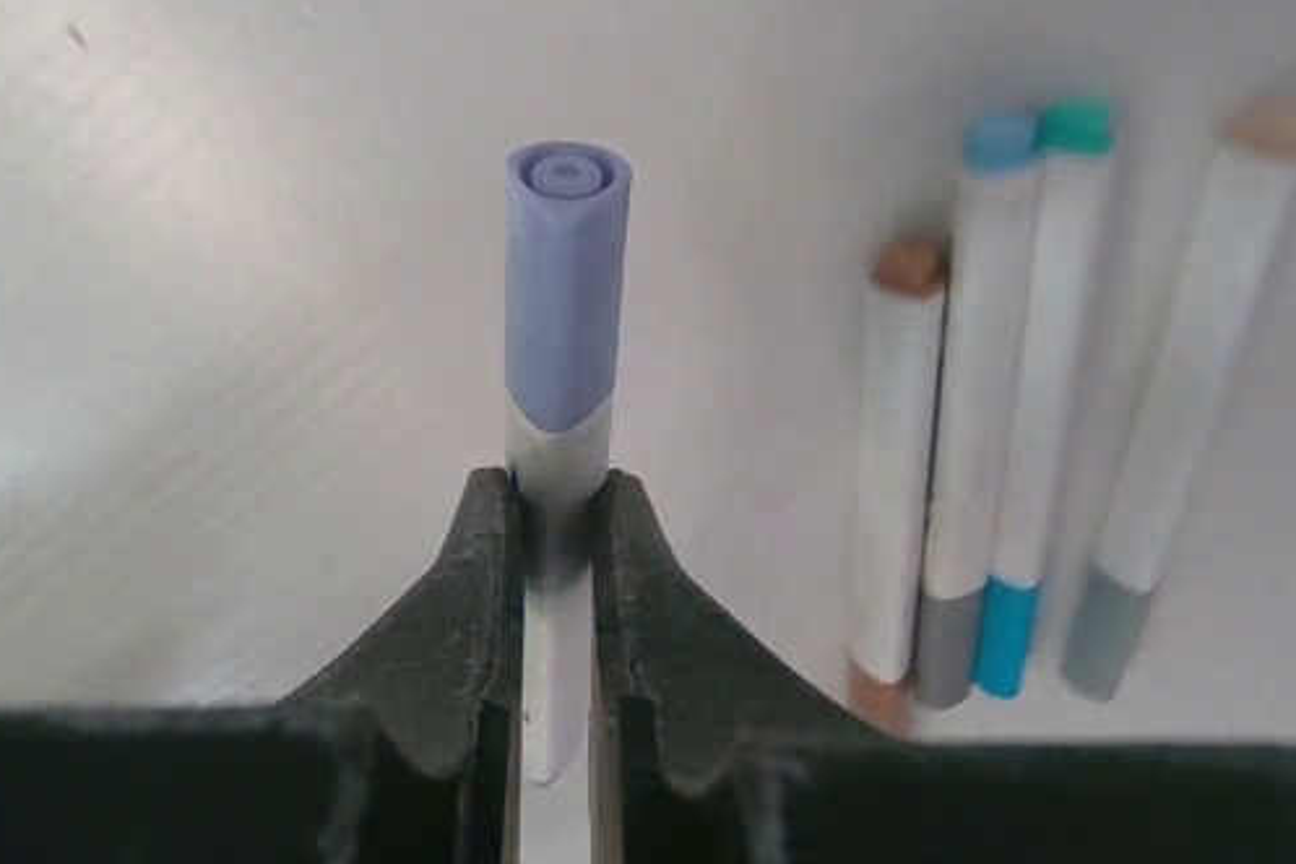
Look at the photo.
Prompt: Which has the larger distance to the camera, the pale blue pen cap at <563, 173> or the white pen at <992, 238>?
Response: the white pen

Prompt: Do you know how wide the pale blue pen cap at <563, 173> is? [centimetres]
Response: 1.1 cm

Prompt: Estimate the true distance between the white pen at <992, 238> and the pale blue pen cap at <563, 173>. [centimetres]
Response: 10.2 cm

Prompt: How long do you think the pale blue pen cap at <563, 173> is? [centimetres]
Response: 3.1 cm

